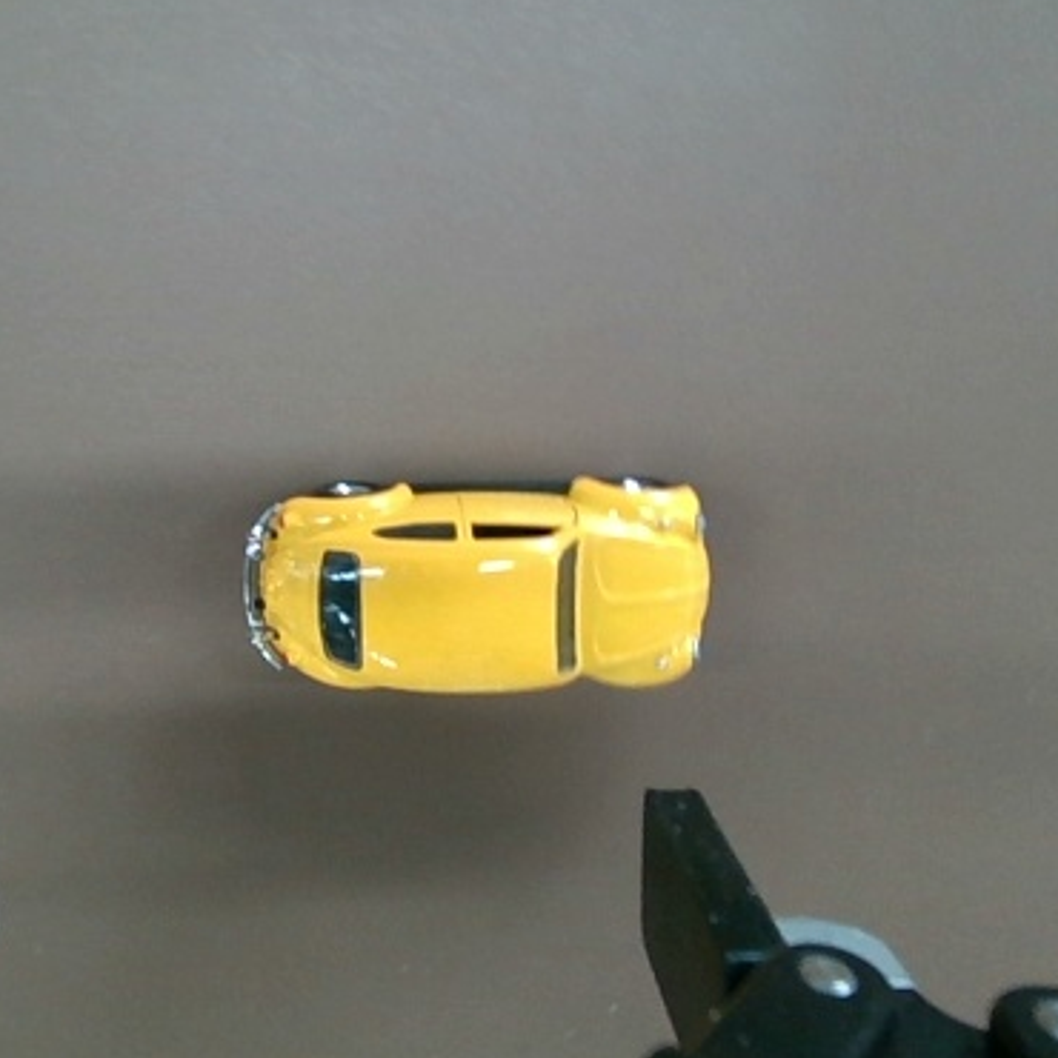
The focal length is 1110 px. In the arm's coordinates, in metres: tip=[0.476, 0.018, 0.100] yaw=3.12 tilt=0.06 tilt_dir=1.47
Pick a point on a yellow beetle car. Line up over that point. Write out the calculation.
Yellow beetle car: at (410, 584)
Going straight down, the gripper lands at: (343, 623)
Error right in the picture ≈ 0.015 m
Error up in the picture ≈ 0.009 m
Picture right, in the arm's axes = (cos(yaw), sin(yaw)) = (cos(3.12), sin(3.12)) = (-1.000, 0.022)
Picture up, in the arm's axes = (-sin(yaw), cos(yaw)) = (-0.022, -1.000)
Move = error right * picture right + error up * picture up = 0.015 * (-1.000, 0.022) + 0.009 * (-0.022, -1.000) = (-0.015, -0.009) m
Target = tip + move = (0.476, 0.018) + (-0.015, -0.009) = (0.461, 0.009) m
Length of the move = sqrt((-0.015)^2 + (-0.009)^2) = 0.017 m
Lined up before moving (within 0.02 m)? 0.017 < 0.02, so yes
